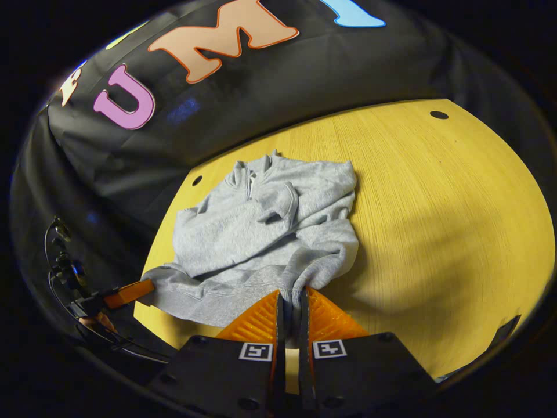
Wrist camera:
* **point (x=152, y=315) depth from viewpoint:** 31 centimeters
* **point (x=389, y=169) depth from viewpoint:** 29 centimeters
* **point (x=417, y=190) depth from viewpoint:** 24 centimeters
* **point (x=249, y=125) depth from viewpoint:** 54 centimeters
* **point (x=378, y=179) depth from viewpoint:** 29 centimeters
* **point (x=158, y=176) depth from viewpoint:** 66 centimeters
